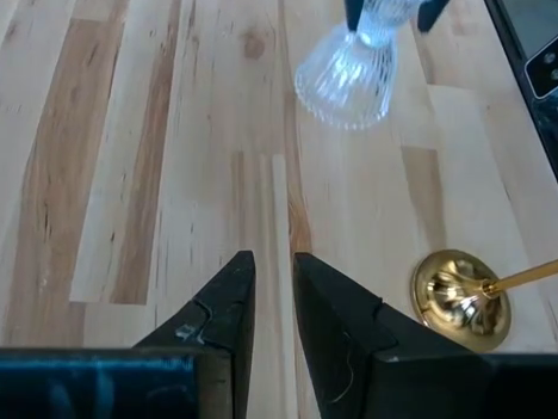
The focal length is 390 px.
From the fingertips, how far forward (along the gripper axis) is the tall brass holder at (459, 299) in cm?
11.5 centimetres
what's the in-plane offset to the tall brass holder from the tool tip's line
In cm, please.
Right: 13.1 centimetres; down: 8.2 centimetres
